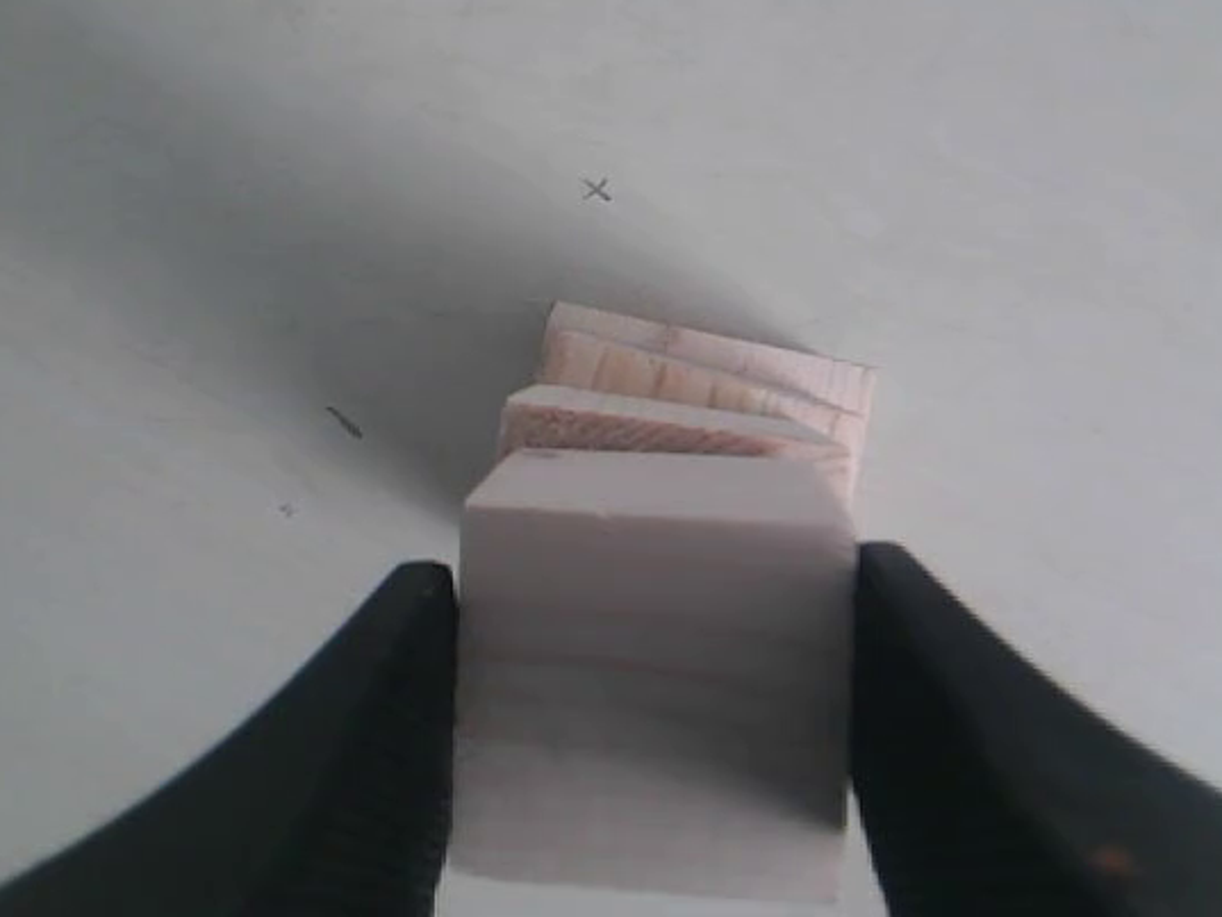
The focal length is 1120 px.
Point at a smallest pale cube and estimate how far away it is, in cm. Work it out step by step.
Position in the image: (656, 690)
Opposite edges: (461, 667), (848, 682)
Apparent span = √((848 - 461)² + (682 - 667)²) = 387 px
True span ≈ 3.9 cm
Distance from the camera = focal length × true span / apparent span = 1120 × 3.9 / 387 = 11.3 cm
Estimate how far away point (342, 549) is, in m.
0.349
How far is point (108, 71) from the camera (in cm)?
35.5
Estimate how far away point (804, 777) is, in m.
0.114
